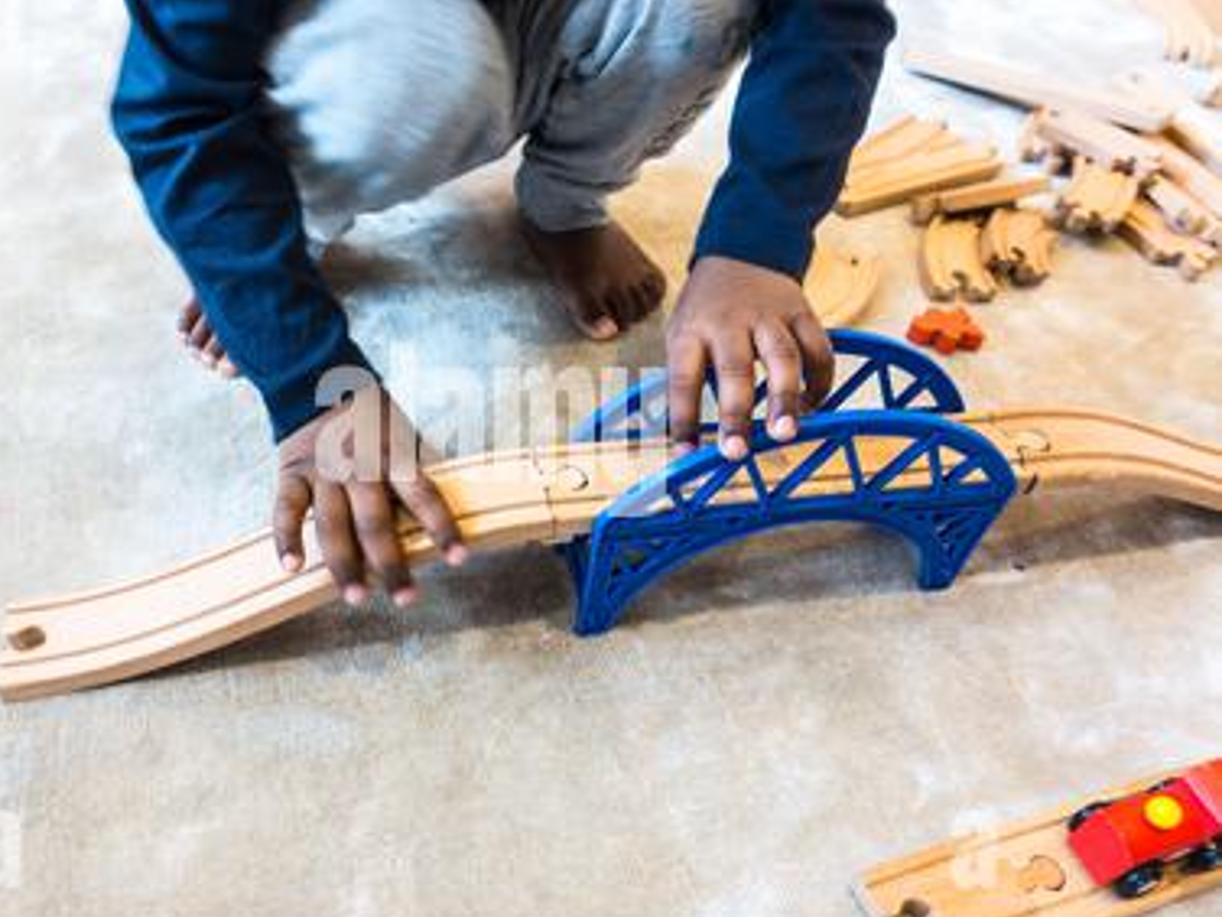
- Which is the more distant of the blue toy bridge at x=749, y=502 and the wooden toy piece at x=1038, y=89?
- The wooden toy piece is further.
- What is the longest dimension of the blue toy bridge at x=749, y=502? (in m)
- 0.183m or so.
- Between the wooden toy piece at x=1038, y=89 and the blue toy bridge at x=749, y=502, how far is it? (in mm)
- I get 471mm.
